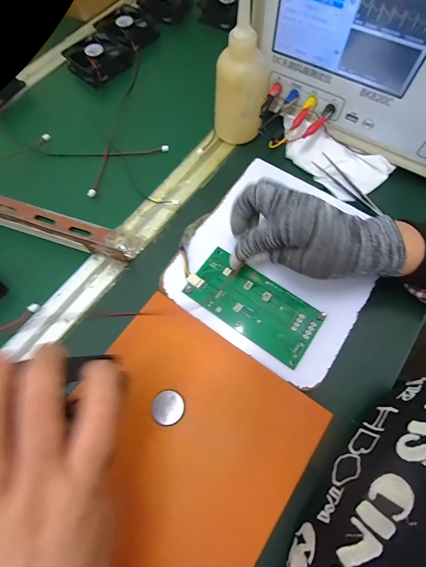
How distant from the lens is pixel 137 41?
1.569ft

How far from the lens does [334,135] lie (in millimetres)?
370

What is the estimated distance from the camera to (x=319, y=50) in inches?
12.19

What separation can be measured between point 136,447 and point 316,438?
0.502 feet

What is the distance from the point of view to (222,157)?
0.38m

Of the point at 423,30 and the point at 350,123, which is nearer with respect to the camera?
the point at 423,30

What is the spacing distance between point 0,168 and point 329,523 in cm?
53.2

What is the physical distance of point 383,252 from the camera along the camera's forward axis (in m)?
0.24

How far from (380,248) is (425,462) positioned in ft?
0.50

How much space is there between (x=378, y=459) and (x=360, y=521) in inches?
1.64

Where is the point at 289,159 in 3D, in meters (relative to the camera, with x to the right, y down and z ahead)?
(0.101, -0.165, 0.374)

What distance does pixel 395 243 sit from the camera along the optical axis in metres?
0.24

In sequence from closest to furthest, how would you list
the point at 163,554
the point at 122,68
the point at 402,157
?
1. the point at 163,554
2. the point at 402,157
3. the point at 122,68

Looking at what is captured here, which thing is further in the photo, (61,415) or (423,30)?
(423,30)

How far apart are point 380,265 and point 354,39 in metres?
0.24

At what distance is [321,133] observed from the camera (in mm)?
354

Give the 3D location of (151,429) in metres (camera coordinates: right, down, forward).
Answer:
(-0.053, 0.125, 0.240)

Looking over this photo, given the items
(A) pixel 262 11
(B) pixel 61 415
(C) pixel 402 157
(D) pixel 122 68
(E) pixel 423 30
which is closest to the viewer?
(B) pixel 61 415

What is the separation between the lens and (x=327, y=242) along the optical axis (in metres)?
0.23

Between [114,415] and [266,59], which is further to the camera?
[266,59]

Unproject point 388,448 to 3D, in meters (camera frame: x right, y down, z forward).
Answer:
(0.125, 0.118, 0.201)

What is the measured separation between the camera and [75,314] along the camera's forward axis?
30.6 centimetres

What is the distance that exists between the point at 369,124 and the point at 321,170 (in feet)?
0.24
